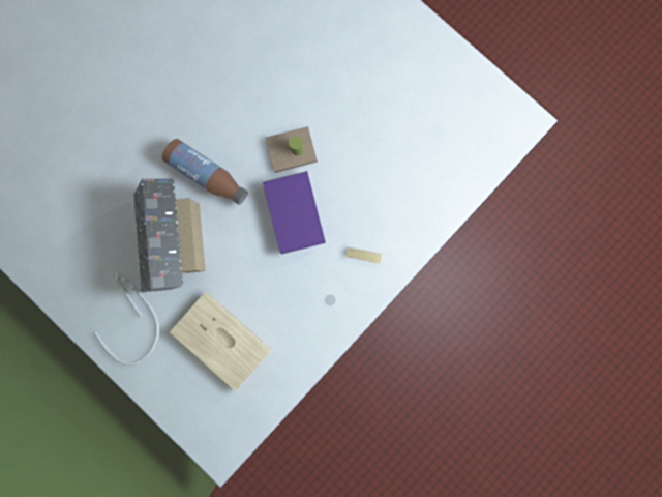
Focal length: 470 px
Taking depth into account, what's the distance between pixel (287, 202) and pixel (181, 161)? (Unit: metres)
0.191
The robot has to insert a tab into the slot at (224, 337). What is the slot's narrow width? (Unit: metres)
0.020
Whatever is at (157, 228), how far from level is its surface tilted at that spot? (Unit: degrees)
29
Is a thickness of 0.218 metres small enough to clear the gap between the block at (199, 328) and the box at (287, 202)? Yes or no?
No.
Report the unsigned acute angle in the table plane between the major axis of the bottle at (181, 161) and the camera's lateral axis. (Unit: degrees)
34
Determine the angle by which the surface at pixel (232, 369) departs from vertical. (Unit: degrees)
90
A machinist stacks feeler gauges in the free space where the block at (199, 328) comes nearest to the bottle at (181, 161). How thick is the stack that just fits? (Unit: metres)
0.160
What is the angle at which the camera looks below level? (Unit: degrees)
85
